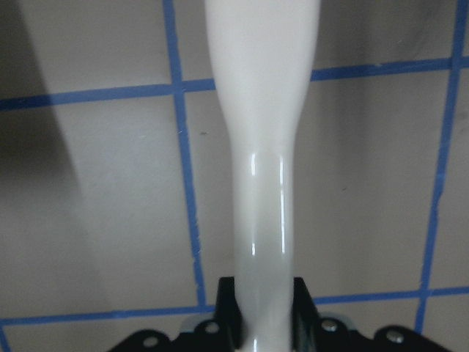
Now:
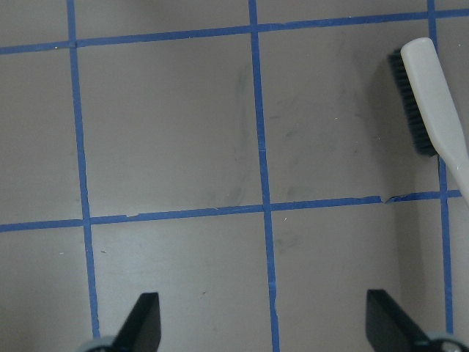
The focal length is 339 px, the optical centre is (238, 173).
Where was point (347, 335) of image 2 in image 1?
out of view
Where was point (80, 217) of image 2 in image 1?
[168, 81]
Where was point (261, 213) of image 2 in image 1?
[444, 72]
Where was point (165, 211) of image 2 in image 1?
hidden
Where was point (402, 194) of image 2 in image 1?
out of view
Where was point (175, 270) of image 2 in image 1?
[307, 159]
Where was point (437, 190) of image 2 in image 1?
out of view
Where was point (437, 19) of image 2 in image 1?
out of view
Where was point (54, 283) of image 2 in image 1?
[135, 178]
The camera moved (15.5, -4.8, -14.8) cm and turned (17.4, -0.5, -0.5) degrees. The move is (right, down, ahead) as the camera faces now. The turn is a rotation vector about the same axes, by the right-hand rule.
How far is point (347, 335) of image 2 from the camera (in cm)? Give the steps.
Same point in image 1: out of view, so can't triangulate
Depth by eye ≈ 46.2 cm
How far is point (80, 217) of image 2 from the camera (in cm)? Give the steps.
Same point in image 1: (168, 81)
Lens distortion: small
Without the rotation = (168, 81) rotated by (-17.4, 0.5, 0.5) degrees = (174, 186)
Parallax in x = 174 - 80 = 94 px
Pixels from centre = 174 - 238 = -64 px
Depth = (focal length × move right - pixels from centre × move ahead) / parallax = (339 × 15.5 - (-64) × (-14.8)) / 94 = (5254.5 - 947.2) / 94 = 4307.3 / 94 = 45.8 cm
